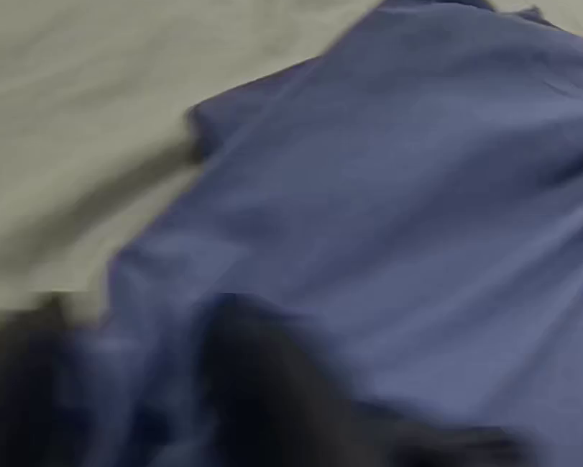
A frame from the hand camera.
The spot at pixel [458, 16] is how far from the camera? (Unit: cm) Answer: 24.0 centimetres
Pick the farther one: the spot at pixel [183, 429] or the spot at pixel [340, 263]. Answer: The spot at pixel [340, 263]
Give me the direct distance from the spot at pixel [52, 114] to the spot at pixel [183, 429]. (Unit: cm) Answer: 13.1 centimetres
